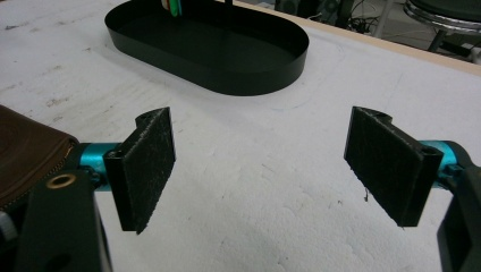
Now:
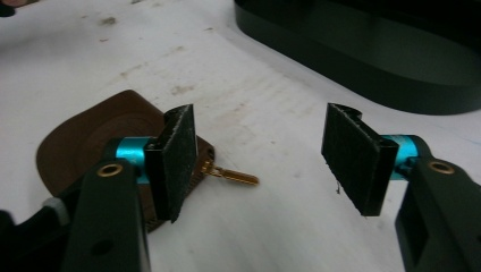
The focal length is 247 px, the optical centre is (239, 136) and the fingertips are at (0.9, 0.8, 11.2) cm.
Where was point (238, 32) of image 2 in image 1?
[114, 50]
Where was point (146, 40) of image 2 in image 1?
[22, 62]
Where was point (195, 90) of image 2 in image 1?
[70, 100]
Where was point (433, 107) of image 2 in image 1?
[258, 89]
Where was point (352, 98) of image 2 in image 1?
[200, 91]
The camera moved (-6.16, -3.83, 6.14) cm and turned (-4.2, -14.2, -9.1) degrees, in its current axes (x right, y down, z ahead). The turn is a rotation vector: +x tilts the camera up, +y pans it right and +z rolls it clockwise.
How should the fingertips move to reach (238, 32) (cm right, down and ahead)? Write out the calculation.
In image 1: (114, 50)
Lens distortion: small
With the camera's turn undone = (114, 50) rotated by (4.2, 14.2, 9.1) degrees = (196, 24)
Parallax in x = 196 - 238 = -42 px
Pixels from centre = 196 - 239 = -43 px
Depth = (focal length * move right - pixels from centre * move ahead) / parallax = (247 * (-6.16) - (-43) * 6.14) / (-42) = (-1521.52 - (-264.02)) / (-42) = -1257.5 / (-42) = 29.9 cm
Right of the camera: about -0.1 cm
Down from the camera: about -12.8 cm
From the fingertips = (right, down, depth) - fingertips = (-0.1, -12.8, 29.9) - (0.9, 0.8, 11.2) = (-1.0, -13.6, 18.7) cm
Between the fingers? no
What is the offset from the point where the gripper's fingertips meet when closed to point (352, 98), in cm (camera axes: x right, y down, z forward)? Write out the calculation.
In image 1: (200, 91)
Lens distortion: small
With the camera's turn undone = (200, 91) rotated by (4.2, 14.2, 9.1) degrees = (270, 71)
Parallax in x = 270 - 352 = -82 px
Pixels from centre = 270 - 239 = 31 px
Depth = (focal length * move right - pixels from centre * move ahead) / parallax = (247 * (-6.16) - 31 * 6.14) / (-82) = (-1521.52 - 190.34) / (-82) = -1711.86 / (-82) = 20.9 cm
Right of the camera = (x - centre x) * depth / focal length = (352 - 239) * 20.9 / 247 = 9.6 cm
Down from the camera = (y - centre y) * depth / focal length = (98 - 136) * 20.9 / 247 = -3.2 cm
From the fingertips = (right, down, depth) - fingertips = (9.6, -3.2, 20.9) - (0.9, 0.8, 11.2) = (8.7, -4.0, 9.7) cm
Between the fingers? no
